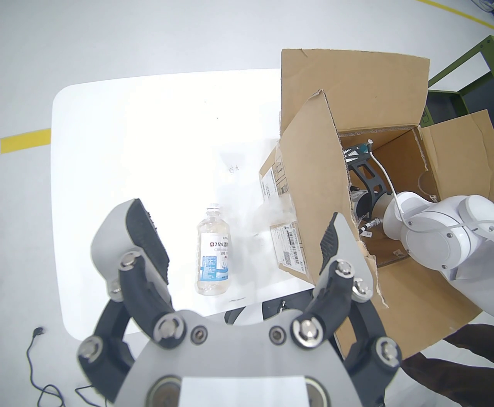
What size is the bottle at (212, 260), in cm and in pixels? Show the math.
Actual span ≈ 18.3 cm
Endpoints: (212, 295), (213, 203)
Span in pixels = sqrt((213 - 212)^2 + (295 - 203)^2) = 92 px
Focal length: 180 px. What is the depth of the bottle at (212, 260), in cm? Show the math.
Distance from the camera = focal length * actual span / span in pixels = 180 * 18.3 / 92 = 35.8 cm
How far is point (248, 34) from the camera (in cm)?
129.6
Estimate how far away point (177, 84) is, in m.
0.46
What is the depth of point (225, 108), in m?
0.47
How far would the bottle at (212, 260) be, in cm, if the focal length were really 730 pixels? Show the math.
Distance from the camera = focal length * actual span / span in pixels = 730 * 18.3 / 92 = 145.2 cm
